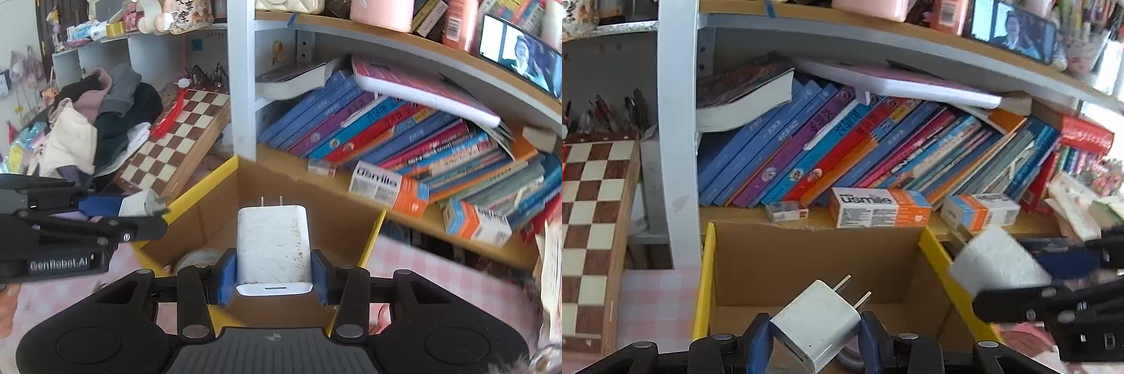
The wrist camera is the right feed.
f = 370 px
Between the yellow box located at (x=707, y=286) and the small charger located at (x=816, y=326), the one lying at greater depth is the yellow box.
A grasp on the small charger located at (x=816, y=326) requires a jaw opening of about 3.0 cm.
Straight-line distance, the yellow box located at (x=707, y=286) to the small charger located at (x=816, y=326): 18.5 cm.
